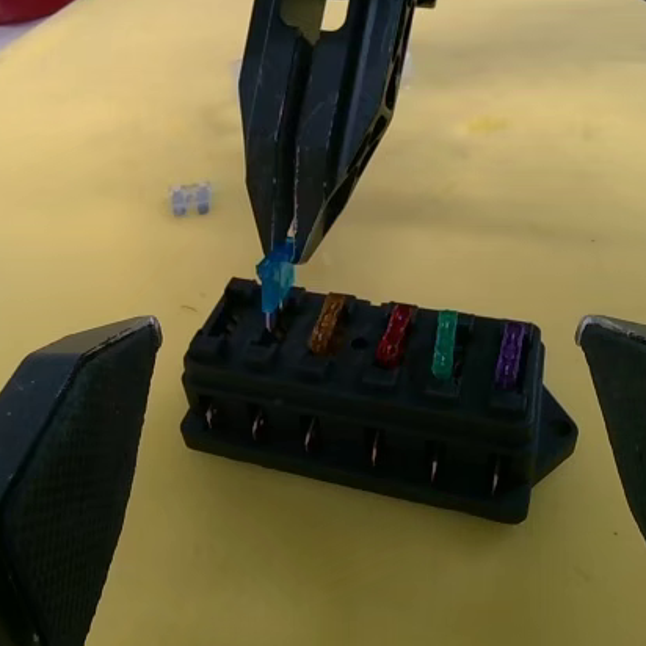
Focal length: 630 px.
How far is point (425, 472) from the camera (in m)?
0.149
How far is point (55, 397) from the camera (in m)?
0.068
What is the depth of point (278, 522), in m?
0.155
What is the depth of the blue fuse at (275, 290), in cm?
17.0
